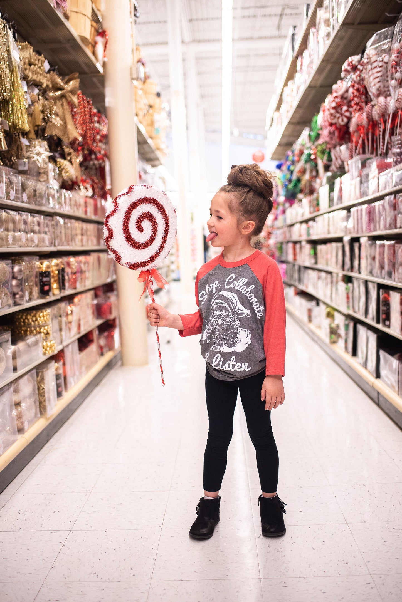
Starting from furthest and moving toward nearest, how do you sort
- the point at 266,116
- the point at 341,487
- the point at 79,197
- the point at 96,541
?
the point at 266,116, the point at 79,197, the point at 341,487, the point at 96,541

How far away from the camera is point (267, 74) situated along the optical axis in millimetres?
12352

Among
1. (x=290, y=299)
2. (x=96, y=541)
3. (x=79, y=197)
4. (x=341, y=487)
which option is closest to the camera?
(x=96, y=541)

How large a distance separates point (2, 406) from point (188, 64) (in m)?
10.8

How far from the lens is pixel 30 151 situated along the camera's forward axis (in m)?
2.54

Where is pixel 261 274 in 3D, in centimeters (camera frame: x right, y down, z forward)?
(20, -9, 147)

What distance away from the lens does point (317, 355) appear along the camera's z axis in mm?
4230

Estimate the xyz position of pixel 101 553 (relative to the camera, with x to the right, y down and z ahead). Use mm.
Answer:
(-348, 886, 1534)

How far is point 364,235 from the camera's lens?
3037mm

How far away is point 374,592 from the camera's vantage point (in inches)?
51.8

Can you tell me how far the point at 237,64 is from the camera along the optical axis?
37.9ft

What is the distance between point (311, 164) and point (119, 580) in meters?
4.53

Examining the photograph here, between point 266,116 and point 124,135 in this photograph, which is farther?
point 266,116

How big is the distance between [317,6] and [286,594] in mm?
4228

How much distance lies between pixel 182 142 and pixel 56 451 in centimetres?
851

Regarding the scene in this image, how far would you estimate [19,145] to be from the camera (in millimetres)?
2342

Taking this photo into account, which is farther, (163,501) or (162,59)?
(162,59)

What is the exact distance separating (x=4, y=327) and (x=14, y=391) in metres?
0.34

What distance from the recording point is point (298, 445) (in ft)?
7.66

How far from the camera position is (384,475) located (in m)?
2.00

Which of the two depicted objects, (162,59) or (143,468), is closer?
(143,468)

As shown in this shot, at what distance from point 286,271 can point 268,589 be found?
5.97 meters

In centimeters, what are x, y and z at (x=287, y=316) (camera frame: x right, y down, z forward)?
(131, 24, 663)
